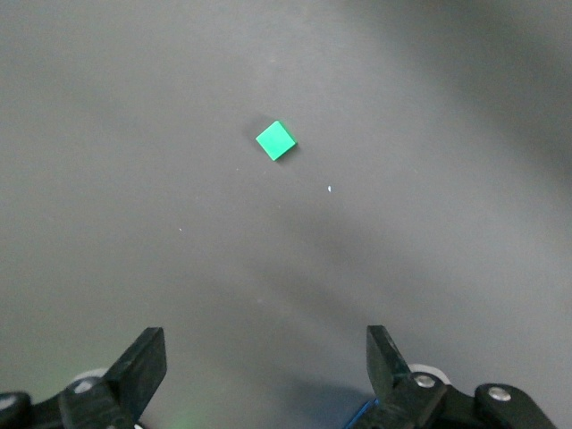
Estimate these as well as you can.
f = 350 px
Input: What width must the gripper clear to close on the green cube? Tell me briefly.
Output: I'd estimate 0.037 metres.
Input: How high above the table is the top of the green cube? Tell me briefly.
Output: It reaches 0.029 metres.
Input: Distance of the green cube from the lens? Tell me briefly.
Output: Close to 0.434 metres.
